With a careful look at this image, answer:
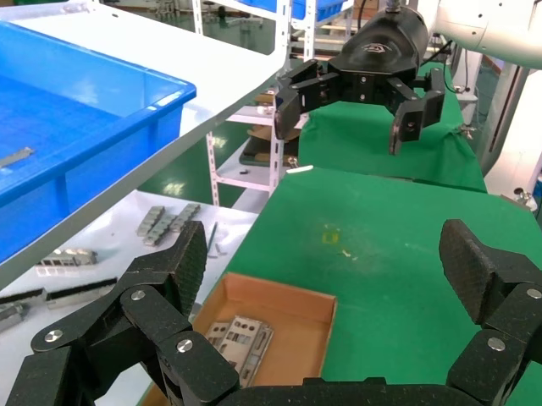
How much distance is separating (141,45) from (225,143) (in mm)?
1847

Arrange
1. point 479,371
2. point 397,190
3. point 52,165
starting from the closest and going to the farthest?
point 479,371 → point 52,165 → point 397,190

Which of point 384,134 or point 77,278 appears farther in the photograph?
point 384,134

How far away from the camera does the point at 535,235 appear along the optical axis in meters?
0.73

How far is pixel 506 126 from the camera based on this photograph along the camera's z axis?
1670mm

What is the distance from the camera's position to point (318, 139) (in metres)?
1.42

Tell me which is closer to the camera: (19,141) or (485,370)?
(485,370)

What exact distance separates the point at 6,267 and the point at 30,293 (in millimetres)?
542

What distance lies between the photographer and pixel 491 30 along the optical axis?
1.591 ft

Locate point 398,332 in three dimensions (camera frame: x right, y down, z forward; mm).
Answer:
(193, 197, 541)

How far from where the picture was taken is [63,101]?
491mm

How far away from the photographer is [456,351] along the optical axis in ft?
1.69

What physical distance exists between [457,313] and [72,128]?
0.61 m

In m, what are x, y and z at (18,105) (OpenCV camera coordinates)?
(-0.303, -0.118, 0.464)

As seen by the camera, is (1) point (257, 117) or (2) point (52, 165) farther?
(1) point (257, 117)

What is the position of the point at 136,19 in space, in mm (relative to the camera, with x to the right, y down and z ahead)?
(-295, -406, 838)

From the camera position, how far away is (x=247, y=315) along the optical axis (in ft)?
1.86

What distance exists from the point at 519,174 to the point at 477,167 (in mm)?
640

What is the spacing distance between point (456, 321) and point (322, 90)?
0.45 m

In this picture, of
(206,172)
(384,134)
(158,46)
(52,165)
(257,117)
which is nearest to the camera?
(52,165)

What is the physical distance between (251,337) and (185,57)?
540 mm

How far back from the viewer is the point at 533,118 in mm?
1568

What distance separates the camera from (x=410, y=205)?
0.82m
